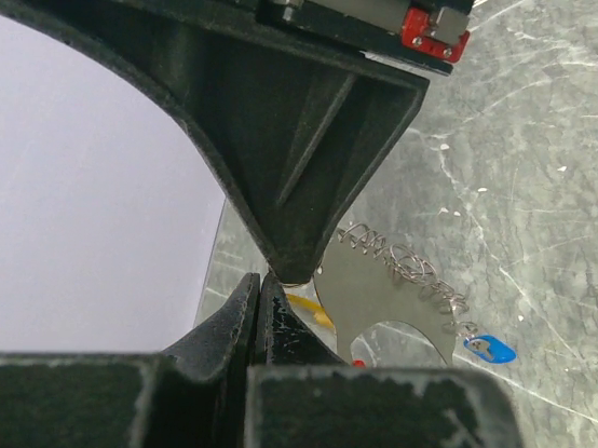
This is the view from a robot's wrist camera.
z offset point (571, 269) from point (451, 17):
234 millimetres
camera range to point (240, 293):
121 millimetres
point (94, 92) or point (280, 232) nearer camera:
point (280, 232)
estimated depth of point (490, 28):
492 millimetres
